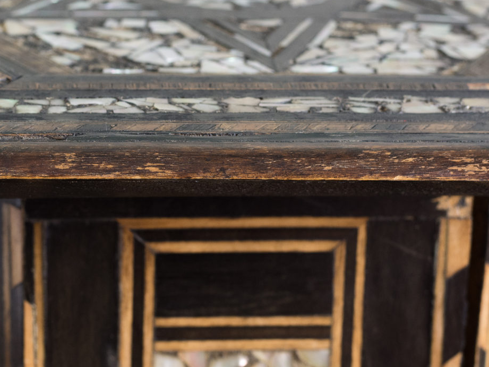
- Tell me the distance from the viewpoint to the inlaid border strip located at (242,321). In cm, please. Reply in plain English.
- The distance from the camera to the inlaid border strip located at (242,321) is 44.6 centimetres.
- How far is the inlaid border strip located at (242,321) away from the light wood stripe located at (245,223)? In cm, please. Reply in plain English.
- The segment joining the inlaid border strip located at (242,321) and the light wood stripe located at (245,223) has a length of 4.0 centimetres.
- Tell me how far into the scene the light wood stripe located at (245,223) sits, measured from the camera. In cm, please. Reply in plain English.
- In camera coordinates, the light wood stripe located at (245,223) has a depth of 43.8 centimetres.
